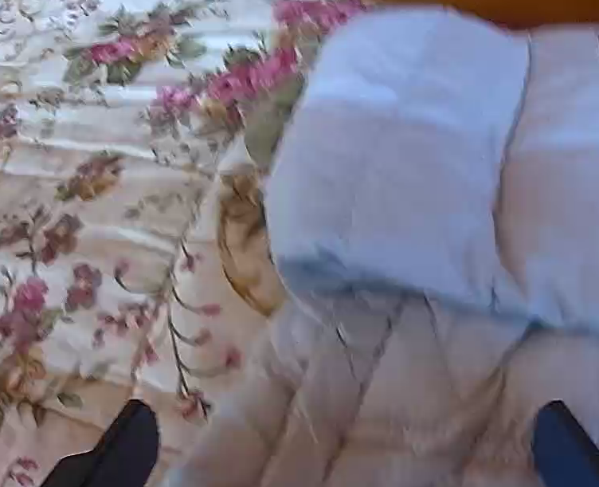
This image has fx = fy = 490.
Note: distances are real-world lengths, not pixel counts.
The spot at 173,130 and the spot at 596,453 are 22.7 cm apart.
The camera sees the spot at 546,410 at a depth of 9.3 cm.
Of the spot at 495,377 and the spot at 33,117, the one in front from the camera's view is the spot at 495,377.
The spot at 173,130 is at a depth of 24.1 cm.
Of the two, the spot at 481,426 and the spot at 596,453, the one nearest the camera is the spot at 596,453.
